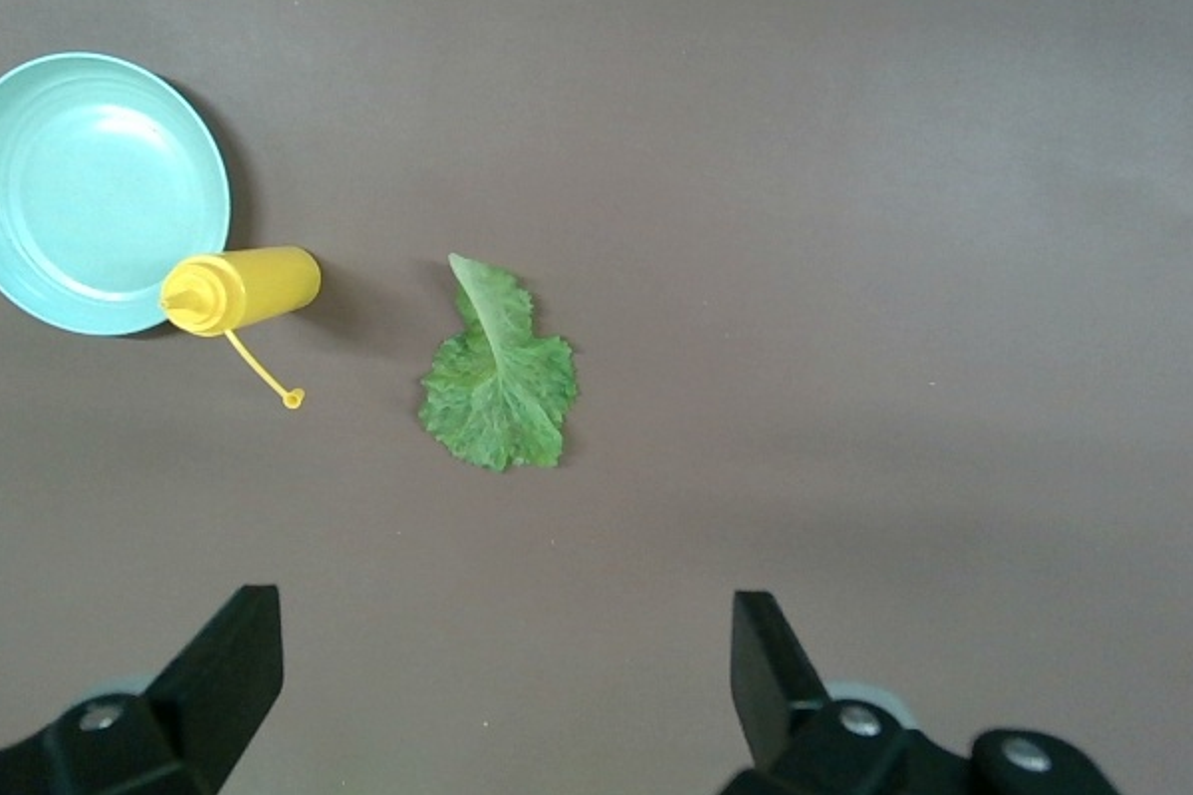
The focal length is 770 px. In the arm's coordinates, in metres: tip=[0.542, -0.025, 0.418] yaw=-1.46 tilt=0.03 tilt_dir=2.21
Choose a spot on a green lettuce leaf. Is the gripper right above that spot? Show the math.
Green lettuce leaf: pixel (500, 383)
Going straight down, the gripper lands at: (557, 336)
Offset right in the picture ~ -0.042 m
Offset up in the picture ~ -0.032 m
Picture right, in the arm's axes = (cos(yaw), sin(yaw)) = (cos(-1.46), sin(-1.46)) = (0.111, -0.994)
Picture up, in the arm's axes = (-sin(yaw), cos(yaw)) = (0.994, 0.111)
Move = offset right * picture right + offset up * picture up = -0.042 * (0.111, -0.994) + (-0.032) * (0.994, 0.111) = (-0.036, 0.038) m
Target = tip + move = (0.542, -0.025) + (-0.036, 0.038) = (0.506, 0.013) m
Distance to move = sqrt((-0.036)**2 + 0.038**2) = 0.052 m
Lined up (within 0.02 m)? 0.052 >= 0.02, so no
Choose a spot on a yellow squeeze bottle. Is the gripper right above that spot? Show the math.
Yellow squeeze bottle: pixel (222, 293)
Going straight down, the gripper lands at: (557, 336)
Offset right in the picture ~ -0.185 m
Offset up in the picture ~ 0.046 m
Picture right, in the arm's axes = (cos(yaw), sin(yaw)) = (cos(-1.46), sin(-1.46)) = (0.111, -0.994)
Picture up, in the arm's axes = (-sin(yaw), cos(yaw)) = (0.994, 0.111)
Move = offset right * picture right + offset up * picture up = -0.185 * (0.111, -0.994) + 0.046 * (0.994, 0.111) = (0.025, 0.189) m
Target = tip + move = (0.542, -0.025) + (0.025, 0.189) = (0.567, 0.164) m
Distance to move = sqrt(0.025**2 + 0.189**2) = 0.191 m
Lined up (within 0.02 m)? 0.191 >= 0.02, so no
